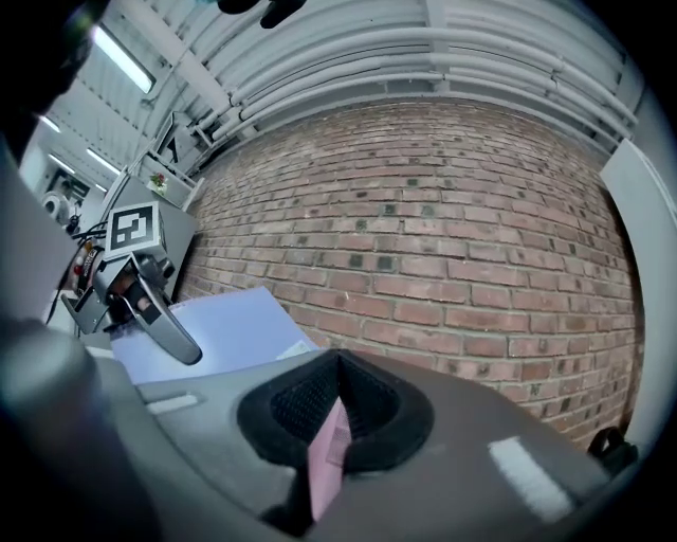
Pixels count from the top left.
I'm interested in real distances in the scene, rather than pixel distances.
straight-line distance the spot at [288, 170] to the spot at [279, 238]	41.1 centimetres
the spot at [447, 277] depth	34.5 centimetres
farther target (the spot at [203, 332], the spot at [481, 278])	The spot at [481, 278]
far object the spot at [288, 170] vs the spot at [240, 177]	The spot at [240, 177]
